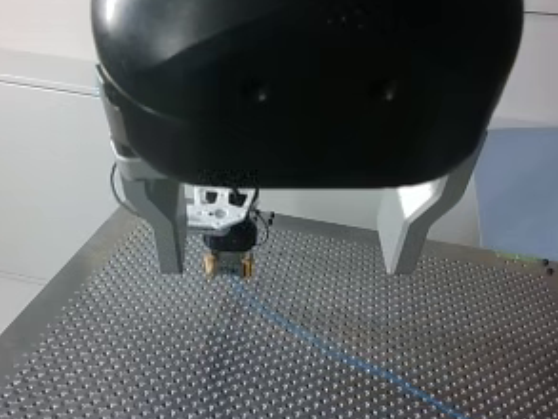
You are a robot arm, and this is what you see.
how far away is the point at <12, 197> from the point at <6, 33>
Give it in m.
approximately 0.502 metres
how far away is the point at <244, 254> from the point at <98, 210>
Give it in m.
approximately 1.120 metres
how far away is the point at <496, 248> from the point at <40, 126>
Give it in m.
approximately 1.270 metres
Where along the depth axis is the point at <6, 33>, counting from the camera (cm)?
approximately 174.7 centimetres
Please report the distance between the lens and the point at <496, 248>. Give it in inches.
approximately 43.8 inches
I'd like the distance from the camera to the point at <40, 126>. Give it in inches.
approximately 65.5 inches
